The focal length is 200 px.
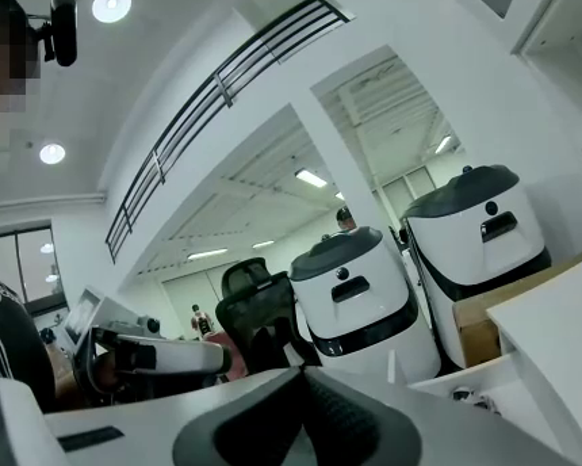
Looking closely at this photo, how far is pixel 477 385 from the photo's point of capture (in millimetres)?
290

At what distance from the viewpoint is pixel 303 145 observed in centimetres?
297.4

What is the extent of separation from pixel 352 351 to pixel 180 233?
375.9 cm

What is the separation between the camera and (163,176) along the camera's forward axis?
286.4 centimetres

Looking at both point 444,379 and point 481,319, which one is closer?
point 444,379

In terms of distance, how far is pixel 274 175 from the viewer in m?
3.437

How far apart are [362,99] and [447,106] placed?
1.491m

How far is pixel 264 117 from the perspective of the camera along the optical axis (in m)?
1.880

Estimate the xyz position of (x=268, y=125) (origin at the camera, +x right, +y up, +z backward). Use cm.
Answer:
(-22.5, 107.1, -195.5)

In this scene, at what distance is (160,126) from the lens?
286.5 centimetres

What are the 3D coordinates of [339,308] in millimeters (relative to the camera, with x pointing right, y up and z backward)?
(211, -327, -838)

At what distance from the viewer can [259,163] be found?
9.529 ft

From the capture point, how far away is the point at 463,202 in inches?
24.90

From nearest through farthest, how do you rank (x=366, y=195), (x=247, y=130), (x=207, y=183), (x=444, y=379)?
(x=444, y=379) → (x=366, y=195) → (x=247, y=130) → (x=207, y=183)

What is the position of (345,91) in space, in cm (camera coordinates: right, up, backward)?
(56.2, 153.4, -197.8)

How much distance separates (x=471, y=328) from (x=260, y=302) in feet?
2.990

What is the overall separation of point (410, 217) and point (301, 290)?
62.8 cm

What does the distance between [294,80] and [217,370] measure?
2.206 m

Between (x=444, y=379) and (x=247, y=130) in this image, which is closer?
(x=444, y=379)

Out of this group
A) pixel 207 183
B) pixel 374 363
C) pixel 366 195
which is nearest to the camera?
pixel 374 363

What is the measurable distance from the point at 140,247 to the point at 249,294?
3.184 meters

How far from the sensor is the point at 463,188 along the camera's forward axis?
2.094ft
